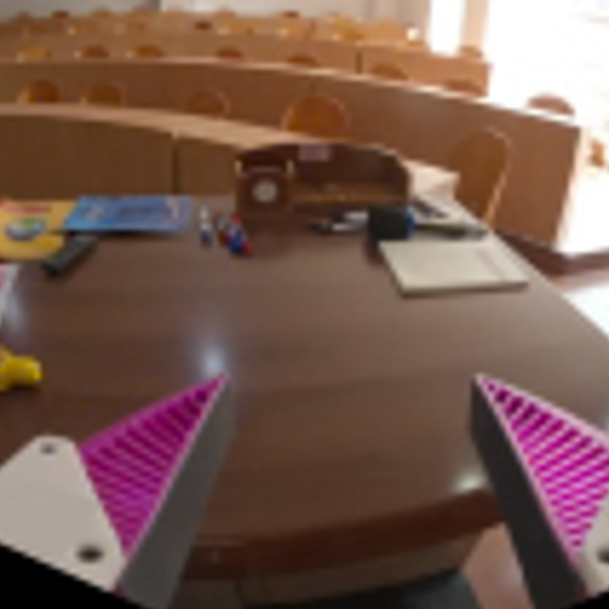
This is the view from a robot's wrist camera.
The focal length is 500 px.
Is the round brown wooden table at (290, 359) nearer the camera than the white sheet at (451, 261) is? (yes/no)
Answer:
Yes
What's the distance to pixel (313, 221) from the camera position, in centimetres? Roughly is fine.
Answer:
109
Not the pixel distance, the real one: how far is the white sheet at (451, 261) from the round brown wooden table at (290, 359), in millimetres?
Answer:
422
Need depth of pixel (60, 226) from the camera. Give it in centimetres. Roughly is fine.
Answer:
98
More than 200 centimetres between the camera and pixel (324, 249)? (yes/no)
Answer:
No
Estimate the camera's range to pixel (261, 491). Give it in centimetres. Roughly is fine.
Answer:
52
